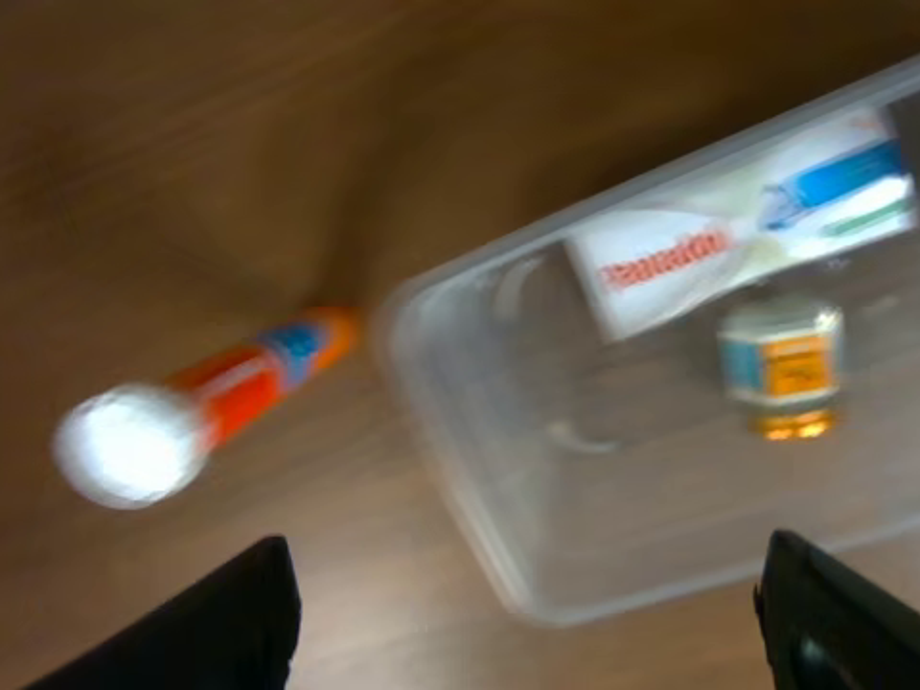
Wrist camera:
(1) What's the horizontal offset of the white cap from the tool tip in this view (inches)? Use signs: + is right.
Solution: -4.5
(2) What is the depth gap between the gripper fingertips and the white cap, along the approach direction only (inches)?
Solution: 3.0
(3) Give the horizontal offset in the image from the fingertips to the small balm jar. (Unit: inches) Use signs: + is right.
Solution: 3.8
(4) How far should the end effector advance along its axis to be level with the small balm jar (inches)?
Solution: 5.9
